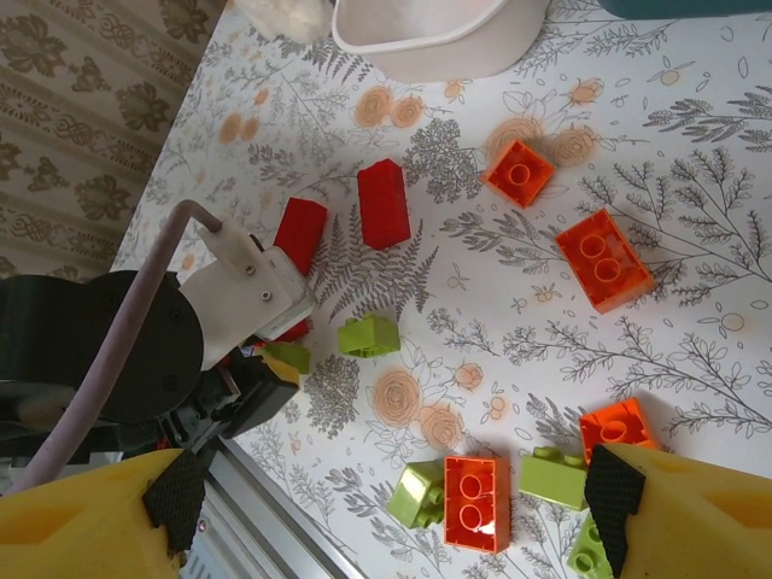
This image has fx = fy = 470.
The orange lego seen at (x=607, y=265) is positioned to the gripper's right.
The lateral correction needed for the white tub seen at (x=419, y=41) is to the right.
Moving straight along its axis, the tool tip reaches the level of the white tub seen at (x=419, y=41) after 28 centimeters.
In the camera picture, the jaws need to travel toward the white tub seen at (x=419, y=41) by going up.
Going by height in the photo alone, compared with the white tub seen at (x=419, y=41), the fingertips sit lower.
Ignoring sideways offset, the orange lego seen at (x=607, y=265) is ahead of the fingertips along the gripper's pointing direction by 16 centimeters.
